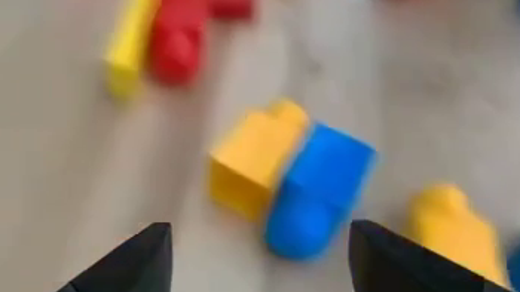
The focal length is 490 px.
[request] Is the pointing axis of your fingers within 4 cm of the yellow brick at 449,229? (yes/no)
[reply] No.
[request] Can you tell me the distance from the gripper's fingers to the blue block at 320,187 in cm?
[reply] 10.3
[request] sideways offset the yellow block at 131,31 vs gripper
(Unit: cm)
[reply] 5.6 to the left
[request] How far is the yellow brick at 449,229 beyond where the jaws currently end, along the gripper axis in cm?
[reply] 7.9
[request] find the forward offset of the yellow block at 131,31 from the fingertips along the tool axis
(Unit: cm)
[reply] 17.6
